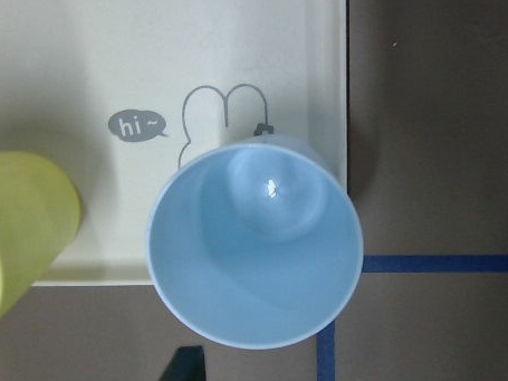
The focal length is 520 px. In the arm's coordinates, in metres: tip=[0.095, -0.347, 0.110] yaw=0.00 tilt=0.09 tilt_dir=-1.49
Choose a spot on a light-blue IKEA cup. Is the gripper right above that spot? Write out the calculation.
Light-blue IKEA cup: at (254, 232)
Spot straight below the gripper: (351, 237)
Gap right in the picture: about -0.050 m
Gap up in the picture: about 0.007 m
Picture right, in the arm's axes = (cos(yaw), sin(yaw)) = (cos(0.00), sin(0.00)) = (1.000, 0.000)
Picture up, in the arm's axes = (-sin(yaw), cos(yaw)) = (0.000, 1.000)
Move = gap right * picture right + gap up * picture up = -0.050 * (1.000, 0.000) + 0.007 * (0.000, 1.000) = (-0.050, 0.007) m
Target = tip + move = (0.095, -0.347) + (-0.050, 0.007) = (0.045, -0.340) m
Length of the move = sqrt((-0.050)^2 + 0.007^2) = 0.050 m
Lined up (within 0.02 m)? 0.050 >= 0.02, so no
